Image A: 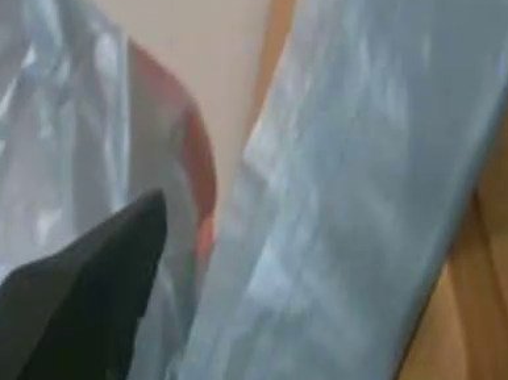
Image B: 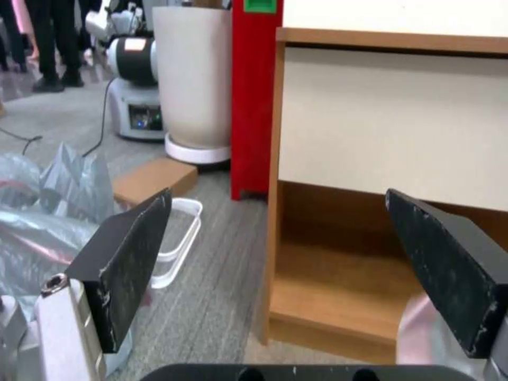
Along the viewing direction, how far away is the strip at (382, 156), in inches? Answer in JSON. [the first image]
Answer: {"result_in": 5.6}
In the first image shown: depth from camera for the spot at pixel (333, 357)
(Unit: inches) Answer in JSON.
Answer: {"result_in": 6.5}
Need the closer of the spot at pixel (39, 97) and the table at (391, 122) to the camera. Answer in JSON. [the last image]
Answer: {"result": "table at (391, 122)"}
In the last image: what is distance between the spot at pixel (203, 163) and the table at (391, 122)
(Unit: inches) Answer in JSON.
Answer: {"result_in": 33.9}
